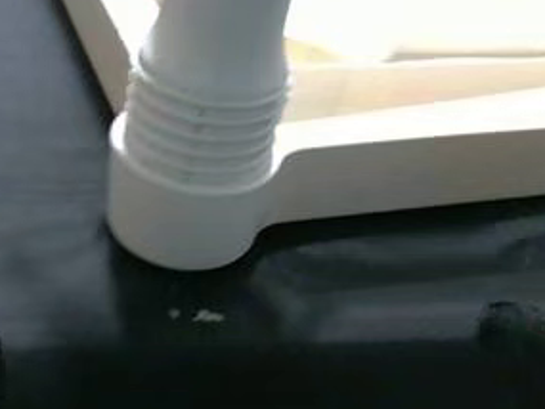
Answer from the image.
Prompt: how far is the spot at (x=205, y=314) from the spot at (x=507, y=316) in real life
[a] 2.5 in
[b] 4.2 in
Response: [b]

Prompt: For the log: distance between the spot at (x=83, y=56) and the spot at (x=394, y=367)?
[a] 9.3 in
[b] 6.5 in
Response: [b]

Prompt: How much distance separates the camera from the spot at (x=532, y=270)?
[a] 18.7 in
[b] 2.4 in
[c] 4.7 in
[d] 9.4 in
Response: [d]

Prompt: Which one's further back, the spot at (x=209, y=41) or the spot at (x=83, y=56)?
[a] the spot at (x=83, y=56)
[b] the spot at (x=209, y=41)
Response: [a]

Prompt: Depth-wise, the spot at (x=31, y=48) or the spot at (x=507, y=316): which comes first?
[a] the spot at (x=31, y=48)
[b] the spot at (x=507, y=316)
Response: [b]

Prompt: Tell me the distance from the camera to the spot at (x=205, y=314).
[a] 2.9 in
[b] 4.7 in
[c] 7.8 in
Response: [c]

Prompt: Not the pixel distance, the real one: how far is the spot at (x=209, y=41) from the spot at (x=532, y=270)?
[a] 8.1 in
[b] 23.2 in
[c] 13.8 in
[d] 4.8 in
Response: [d]

Prompt: The spot at (x=394, y=367) is how far from the camera?
[a] 16.3 in
[b] 32.8 in
[c] 8.1 in
[d] 4.0 in
Response: [c]

